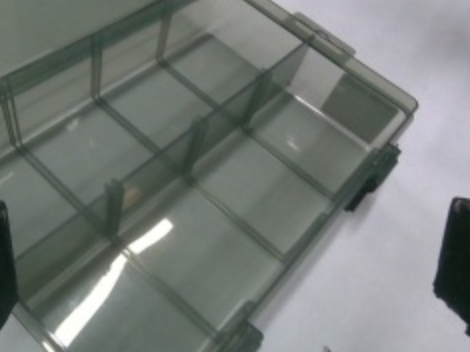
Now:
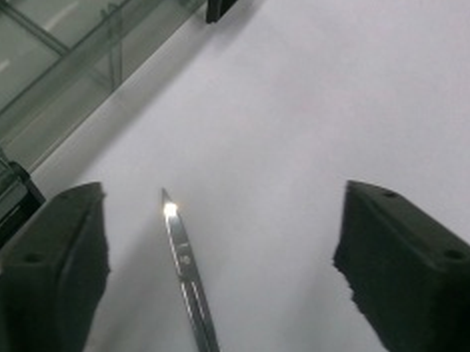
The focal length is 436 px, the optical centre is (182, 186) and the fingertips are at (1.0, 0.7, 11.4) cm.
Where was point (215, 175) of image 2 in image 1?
[363, 337]
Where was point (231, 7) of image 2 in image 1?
[362, 200]
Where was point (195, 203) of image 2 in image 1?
out of view
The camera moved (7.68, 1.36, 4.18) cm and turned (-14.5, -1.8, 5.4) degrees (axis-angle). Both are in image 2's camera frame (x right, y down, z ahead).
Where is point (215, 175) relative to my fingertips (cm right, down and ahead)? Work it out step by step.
Match in image 1: (363, 337)
Lens distortion: small
With the camera's turn undone = (363, 337) rotated by (14.5, 1.8, -5.4) degrees = (378, 205)
Disparity in x = 378 - 215 = 163 px
Pixels from centre = 378 - 182 = 196 px
Depth = (focal length · move right - pixels from centre · move ahead) / disparity = (436 · 7.68 - 196 · 4.18) / 163 = (3348.48 - 819.28) / 163 = 2529.2 / 163 = 15.5 cm
Right of the camera = (x - centre x) · depth / focal length = (215 - 182) · 15.5 / 436 = 1.2 cm
Down from the camera = (y - centre y) · depth / focal length = (175 - 186) · 15.5 / 436 = -0.4 cm
From the fingertips = (right, down, depth) - fingertips = (1.2, -0.4, 15.5) - (1.0, 0.7, 11.4) = (0.2, -1.1, 4.1) cm
Would closing now pinch that exact spot? no
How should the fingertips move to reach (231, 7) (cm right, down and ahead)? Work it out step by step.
Match in image 1: (362, 200)
Lens distortion: small
With the camera's turn undone = (362, 200) rotated by (14.5, 1.8, -5.4) degrees = (379, 69)
Disparity in x = 379 - 231 = 148 px
Pixels from centre = 379 - 182 = 197 px
Depth = (focal length · move right - pixels from centre · move ahead) / disparity = (436 · 7.68 - 197 · 4.18) / 148 = (3348.48 - 823.46) / 148 = 2525.02 / 148 = 17.1 cm
Right of the camera = (x - centre x) · depth / focal length = (231 - 182) · 17.1 / 436 = 1.9 cm
Down from the camera = (y - centre y) · depth / focal length = (7 - 186) · 17.1 / 436 = -7.0 cm
From the fingertips = (right, down, depth) - fingertips = (1.9, -7.0, 17.1) - (1.0, 0.7, 11.4) = (0.9, -7.7, 5.7) cm
Would closing now pinch that exact spot? no
